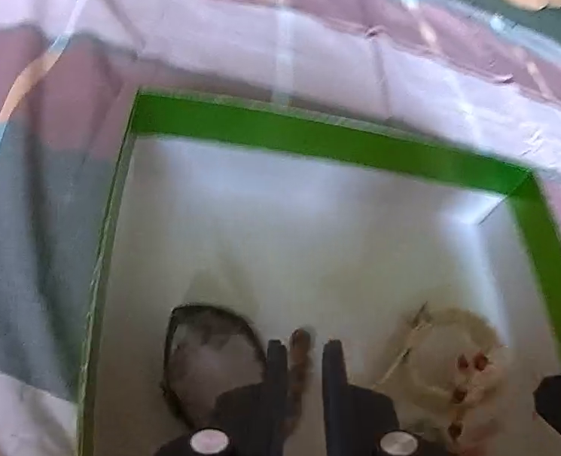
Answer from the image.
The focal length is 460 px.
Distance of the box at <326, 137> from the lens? Roughly 0.275 meters.
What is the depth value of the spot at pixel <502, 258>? Roughly 0.330 meters.
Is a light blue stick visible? No.
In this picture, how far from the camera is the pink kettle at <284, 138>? Not in view.
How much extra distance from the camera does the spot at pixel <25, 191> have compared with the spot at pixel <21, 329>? Roughly 0.045 meters.
